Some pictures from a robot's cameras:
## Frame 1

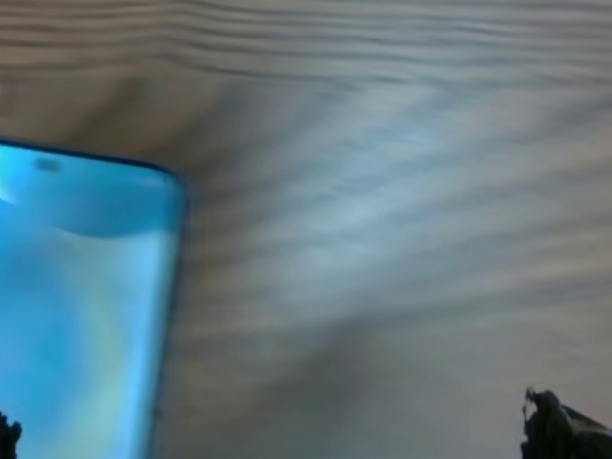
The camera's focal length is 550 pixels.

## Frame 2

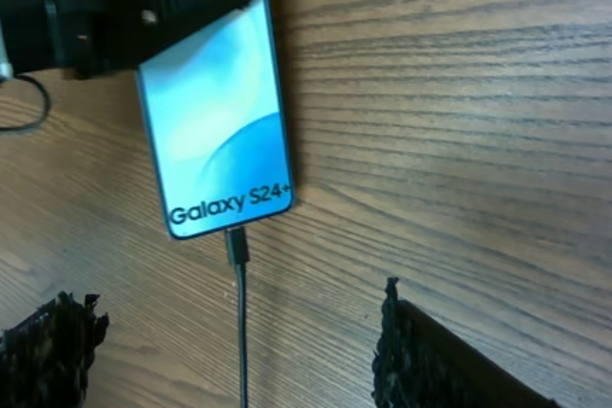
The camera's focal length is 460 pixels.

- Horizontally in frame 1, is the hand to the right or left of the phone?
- Right
